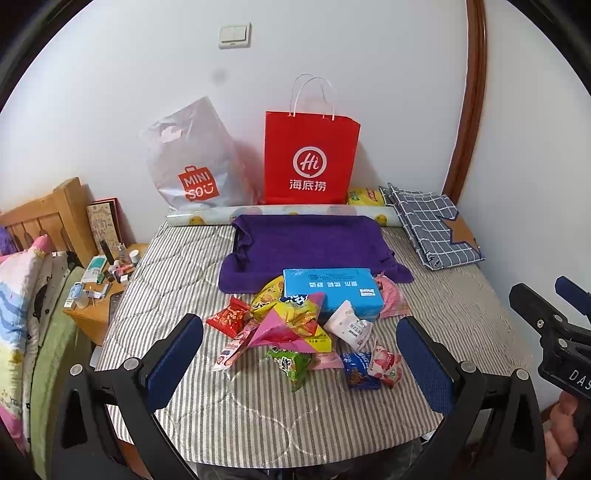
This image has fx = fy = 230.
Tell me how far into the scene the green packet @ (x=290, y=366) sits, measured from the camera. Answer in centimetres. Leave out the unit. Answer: 25.9
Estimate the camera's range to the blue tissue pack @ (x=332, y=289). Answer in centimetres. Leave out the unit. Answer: 34.9
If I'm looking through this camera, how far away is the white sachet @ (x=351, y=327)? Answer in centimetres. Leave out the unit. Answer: 31.5
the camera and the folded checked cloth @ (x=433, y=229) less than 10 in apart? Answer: no
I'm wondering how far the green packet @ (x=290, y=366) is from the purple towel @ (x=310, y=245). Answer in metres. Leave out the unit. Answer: 0.310
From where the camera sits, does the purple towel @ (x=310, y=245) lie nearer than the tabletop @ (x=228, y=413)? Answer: no
